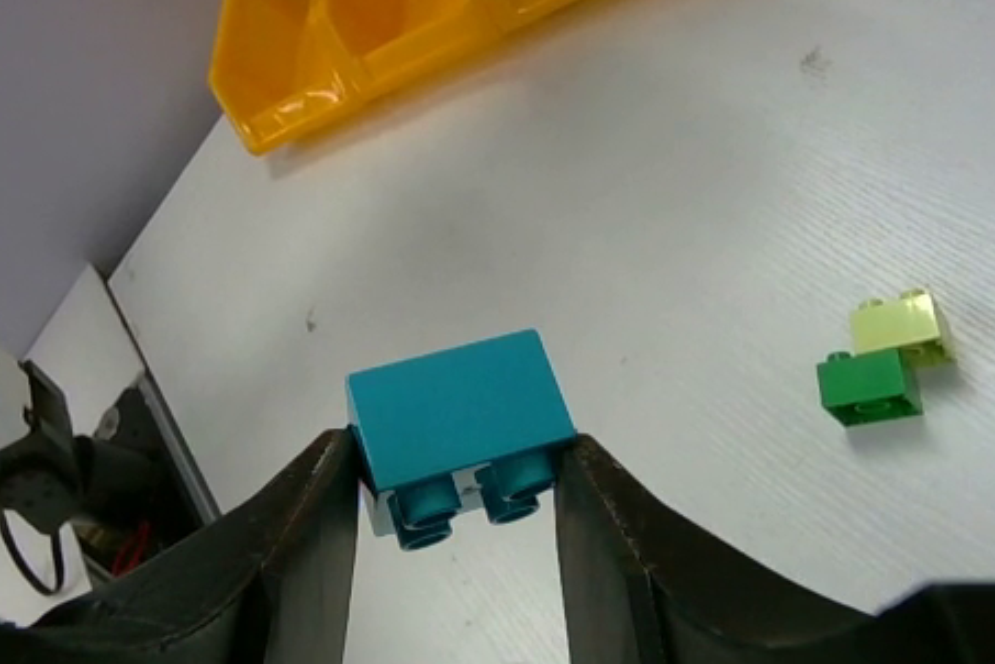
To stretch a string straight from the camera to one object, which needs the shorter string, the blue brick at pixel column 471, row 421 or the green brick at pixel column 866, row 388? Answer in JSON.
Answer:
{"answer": "the blue brick"}
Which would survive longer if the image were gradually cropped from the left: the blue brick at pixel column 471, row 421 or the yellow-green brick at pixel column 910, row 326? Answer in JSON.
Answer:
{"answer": "the yellow-green brick"}
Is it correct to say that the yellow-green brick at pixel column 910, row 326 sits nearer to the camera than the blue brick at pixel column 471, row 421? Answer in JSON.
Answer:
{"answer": "no"}
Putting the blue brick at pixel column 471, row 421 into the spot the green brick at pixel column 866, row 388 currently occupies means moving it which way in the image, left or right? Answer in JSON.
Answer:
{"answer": "right"}
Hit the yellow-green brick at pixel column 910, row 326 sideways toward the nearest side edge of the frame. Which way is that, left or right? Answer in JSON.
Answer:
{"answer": "right"}
